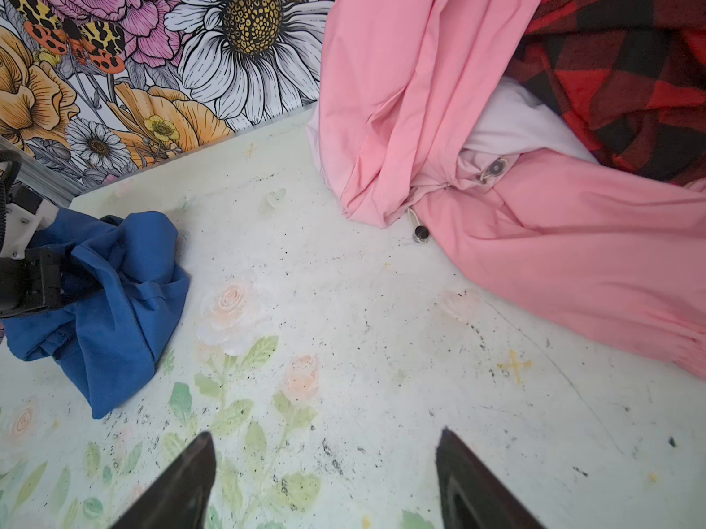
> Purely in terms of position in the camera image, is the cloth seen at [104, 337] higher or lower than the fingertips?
higher
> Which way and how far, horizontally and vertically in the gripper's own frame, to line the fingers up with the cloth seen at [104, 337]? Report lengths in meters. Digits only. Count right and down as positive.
(-0.273, 0.149)
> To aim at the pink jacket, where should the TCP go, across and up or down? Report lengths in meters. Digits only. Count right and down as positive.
(0.204, -0.008)
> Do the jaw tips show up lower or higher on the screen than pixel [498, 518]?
higher
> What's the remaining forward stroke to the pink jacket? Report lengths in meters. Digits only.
0.118
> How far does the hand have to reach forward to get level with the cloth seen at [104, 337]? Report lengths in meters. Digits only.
0.247
